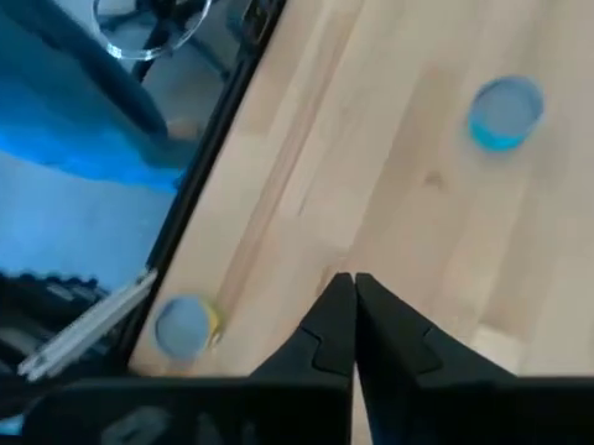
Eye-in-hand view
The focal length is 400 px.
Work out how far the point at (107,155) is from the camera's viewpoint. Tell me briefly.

0.925m, roughly.

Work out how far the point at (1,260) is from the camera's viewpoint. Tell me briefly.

1.627m, roughly.

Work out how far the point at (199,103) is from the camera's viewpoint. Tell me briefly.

1.486m, roughly.

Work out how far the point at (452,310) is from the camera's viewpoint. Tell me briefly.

0.384m, roughly.

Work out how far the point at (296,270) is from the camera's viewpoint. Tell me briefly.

0.432m, roughly.

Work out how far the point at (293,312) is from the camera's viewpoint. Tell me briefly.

0.425m, roughly.

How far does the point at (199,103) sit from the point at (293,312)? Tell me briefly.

It comes to 1.239m.

